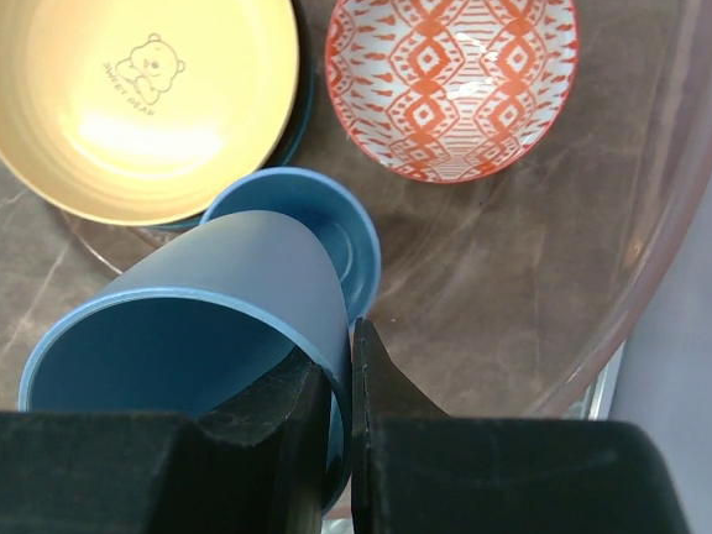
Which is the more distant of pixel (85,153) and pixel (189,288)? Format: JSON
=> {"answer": "pixel (85,153)"}
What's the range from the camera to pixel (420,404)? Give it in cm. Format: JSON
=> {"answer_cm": 8.3}
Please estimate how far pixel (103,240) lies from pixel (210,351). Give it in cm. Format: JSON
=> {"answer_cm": 22.9}
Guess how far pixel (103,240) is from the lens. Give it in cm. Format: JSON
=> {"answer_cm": 35.6}
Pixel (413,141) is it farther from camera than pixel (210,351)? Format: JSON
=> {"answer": true}
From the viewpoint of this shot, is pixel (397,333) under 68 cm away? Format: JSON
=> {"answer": true}
